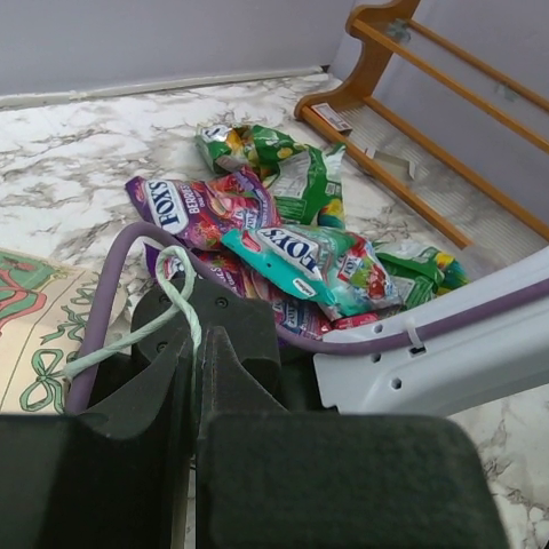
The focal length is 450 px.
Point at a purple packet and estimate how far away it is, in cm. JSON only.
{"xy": [196, 211], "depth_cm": 46.3}
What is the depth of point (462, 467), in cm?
3.1
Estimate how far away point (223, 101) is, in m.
0.72
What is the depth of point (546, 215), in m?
0.66
